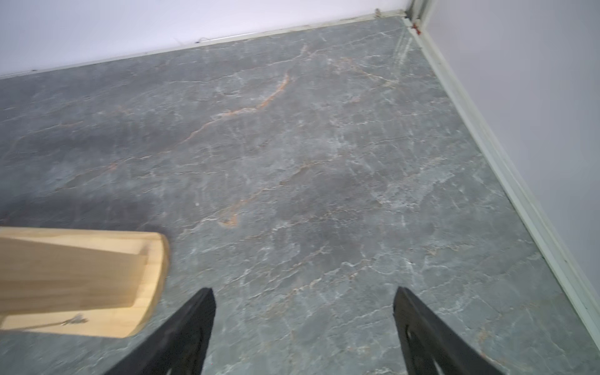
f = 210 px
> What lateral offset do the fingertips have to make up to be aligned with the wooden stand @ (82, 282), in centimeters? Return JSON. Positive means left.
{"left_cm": 15.8}
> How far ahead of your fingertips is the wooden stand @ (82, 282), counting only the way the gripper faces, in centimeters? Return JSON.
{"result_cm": 4.1}
